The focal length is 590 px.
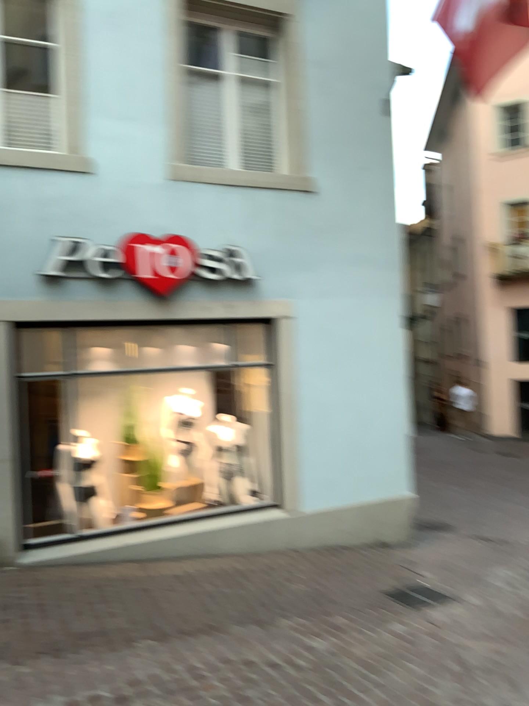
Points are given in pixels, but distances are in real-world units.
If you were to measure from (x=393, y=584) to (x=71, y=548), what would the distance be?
2634mm

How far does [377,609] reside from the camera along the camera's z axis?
424 centimetres

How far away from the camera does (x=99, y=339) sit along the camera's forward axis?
4910 mm

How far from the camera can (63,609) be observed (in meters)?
3.75

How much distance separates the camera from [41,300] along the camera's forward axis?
4.61 meters

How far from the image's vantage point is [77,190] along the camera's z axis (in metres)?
4.78

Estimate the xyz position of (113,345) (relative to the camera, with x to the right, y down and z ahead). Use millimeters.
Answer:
(-1269, -5, 4961)

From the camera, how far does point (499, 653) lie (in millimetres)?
3631

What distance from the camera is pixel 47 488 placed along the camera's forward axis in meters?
4.69

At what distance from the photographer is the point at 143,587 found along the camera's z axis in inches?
167

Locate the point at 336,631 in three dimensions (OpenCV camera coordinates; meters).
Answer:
(0.47, 1.84, 3.79)

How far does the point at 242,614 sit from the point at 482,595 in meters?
2.03

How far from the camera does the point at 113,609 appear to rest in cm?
382

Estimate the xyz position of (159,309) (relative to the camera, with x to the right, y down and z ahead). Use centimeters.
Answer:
(-86, -30, 490)
